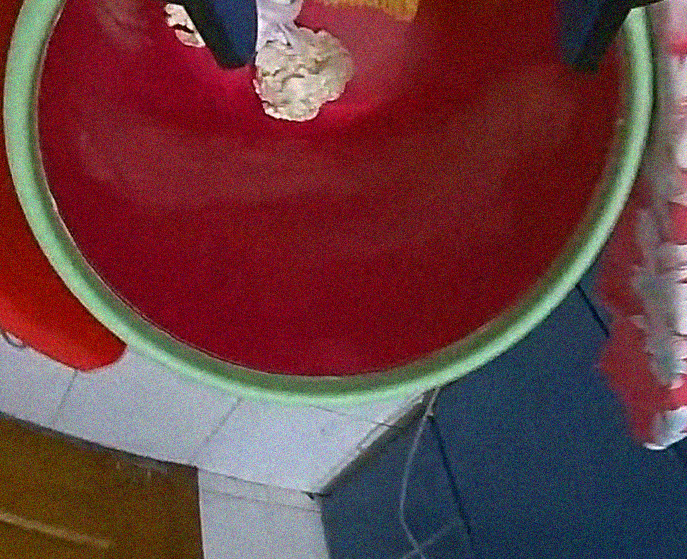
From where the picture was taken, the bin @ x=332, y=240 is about 0.35 m away.
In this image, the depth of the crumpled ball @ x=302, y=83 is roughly 0.41 m.
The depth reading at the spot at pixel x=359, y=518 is 1.23 m.
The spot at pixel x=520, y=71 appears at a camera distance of 0.31 m.
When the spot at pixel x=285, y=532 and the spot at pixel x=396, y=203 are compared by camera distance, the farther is the spot at pixel x=285, y=532.
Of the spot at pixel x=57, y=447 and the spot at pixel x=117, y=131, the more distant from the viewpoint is the spot at pixel x=57, y=447.
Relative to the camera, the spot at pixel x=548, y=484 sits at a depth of 0.88 m.
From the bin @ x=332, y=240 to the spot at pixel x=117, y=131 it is 0.13 m.
